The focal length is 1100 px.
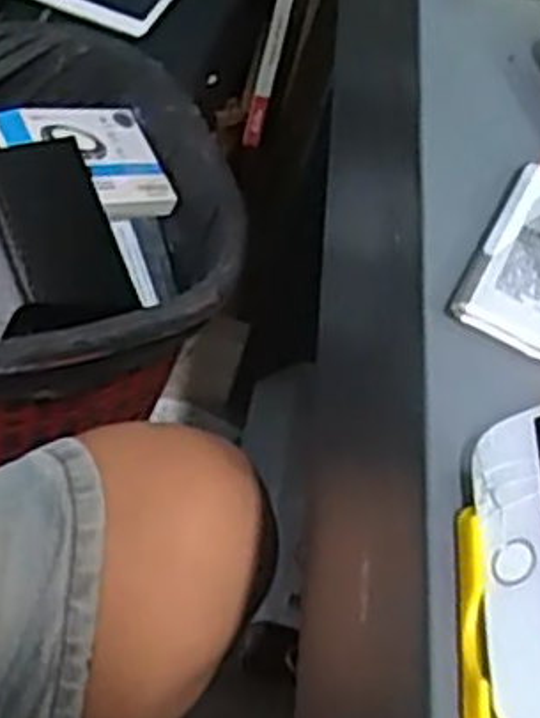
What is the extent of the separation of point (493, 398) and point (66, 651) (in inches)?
9.03

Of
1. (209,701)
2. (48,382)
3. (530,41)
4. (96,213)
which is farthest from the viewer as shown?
(209,701)

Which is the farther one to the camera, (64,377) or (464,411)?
(64,377)

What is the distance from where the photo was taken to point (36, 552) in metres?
0.442

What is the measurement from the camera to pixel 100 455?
498 millimetres

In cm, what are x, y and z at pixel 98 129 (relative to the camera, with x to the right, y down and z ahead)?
(-14.0, -18.7, 89.0)

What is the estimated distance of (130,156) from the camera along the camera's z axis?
0.900 meters

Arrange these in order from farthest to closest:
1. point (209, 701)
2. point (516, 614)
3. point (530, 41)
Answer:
point (209, 701), point (530, 41), point (516, 614)

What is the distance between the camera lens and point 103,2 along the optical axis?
110.0cm

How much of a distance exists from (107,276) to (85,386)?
116 millimetres

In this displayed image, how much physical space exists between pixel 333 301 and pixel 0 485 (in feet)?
1.297

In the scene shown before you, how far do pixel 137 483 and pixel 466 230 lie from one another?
0.224 metres

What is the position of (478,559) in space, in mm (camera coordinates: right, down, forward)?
(46, 44, 247)

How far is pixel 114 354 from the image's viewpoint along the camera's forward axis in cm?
73.7

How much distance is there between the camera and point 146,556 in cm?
47.1

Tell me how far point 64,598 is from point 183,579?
0.057 m

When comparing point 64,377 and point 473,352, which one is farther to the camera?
point 64,377

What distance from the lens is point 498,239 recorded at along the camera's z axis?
1.029 ft

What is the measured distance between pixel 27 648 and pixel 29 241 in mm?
471

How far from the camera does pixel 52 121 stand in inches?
34.23

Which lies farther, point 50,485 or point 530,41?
point 50,485

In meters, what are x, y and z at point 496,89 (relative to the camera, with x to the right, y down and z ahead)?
(0.075, -0.089, 0.363)

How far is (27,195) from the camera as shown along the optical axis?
0.832m
